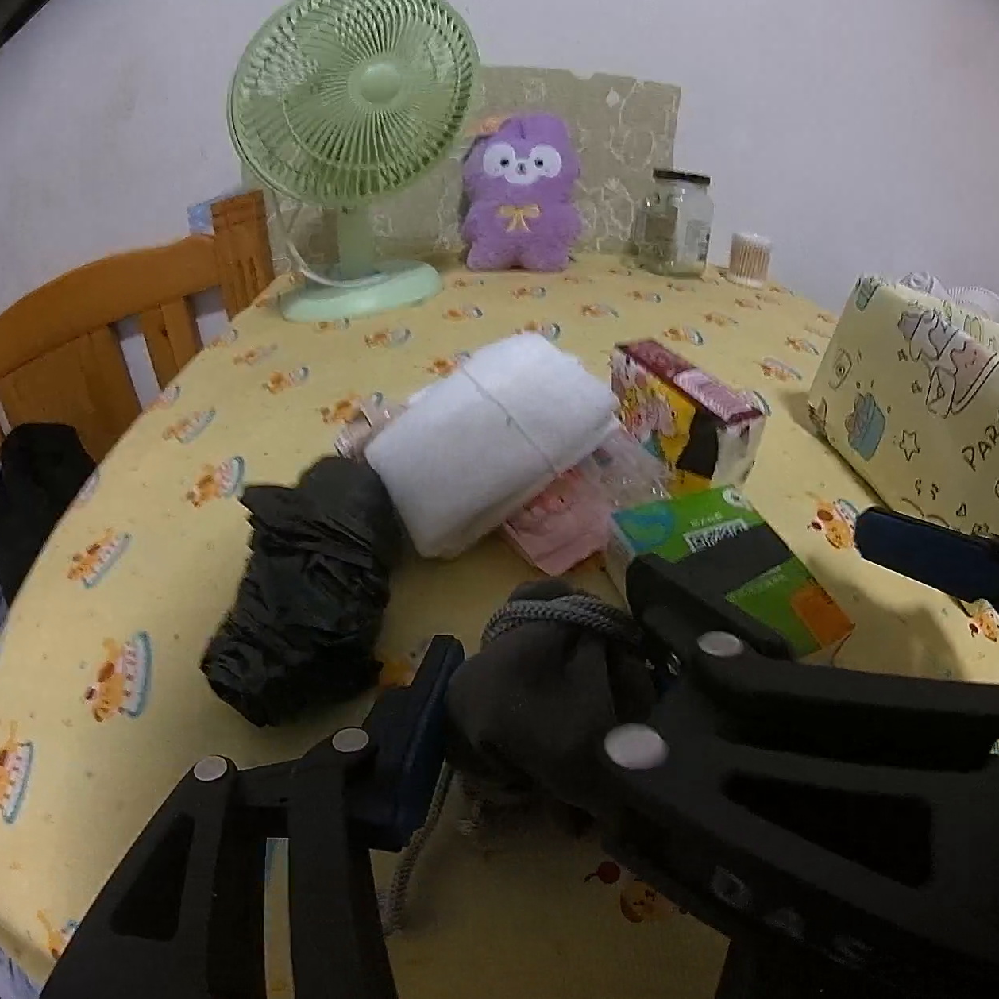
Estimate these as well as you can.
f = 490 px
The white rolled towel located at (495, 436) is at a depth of 16.9 cm.
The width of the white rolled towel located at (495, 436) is 8.7 cm.
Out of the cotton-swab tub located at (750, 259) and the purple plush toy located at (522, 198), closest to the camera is the purple plush toy.
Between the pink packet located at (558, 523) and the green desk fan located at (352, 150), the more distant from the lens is the green desk fan.
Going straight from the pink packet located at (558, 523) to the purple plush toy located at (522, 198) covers 46.5 cm.
